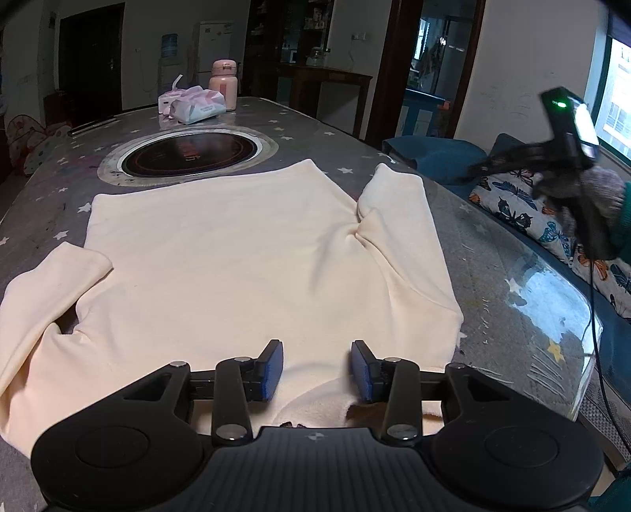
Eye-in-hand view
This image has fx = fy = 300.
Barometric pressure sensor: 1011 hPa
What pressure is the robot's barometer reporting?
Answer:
1011 hPa
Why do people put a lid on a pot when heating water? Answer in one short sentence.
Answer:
A lid keeps the heat in, so the water boils sooner.
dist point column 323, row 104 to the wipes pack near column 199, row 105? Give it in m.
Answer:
Roughly 2.69 m
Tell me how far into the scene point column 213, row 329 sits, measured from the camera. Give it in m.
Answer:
Roughly 0.18 m
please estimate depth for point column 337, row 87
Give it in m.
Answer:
Roughly 2.50 m
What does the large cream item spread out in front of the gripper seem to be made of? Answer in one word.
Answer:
Fabric
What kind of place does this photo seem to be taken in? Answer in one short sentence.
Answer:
It seems to be a room in a home.
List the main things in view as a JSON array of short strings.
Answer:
["cream garment or cloth", "grey table with star patterns", "pink bottle", "tissue pack", "dark round panel", "black gripper", "second handheld device", "blue seat", "butterfly-patterned cushion", "water dispenser", "fridge", "dark door", "window"]
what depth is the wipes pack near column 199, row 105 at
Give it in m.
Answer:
Roughly 0.56 m
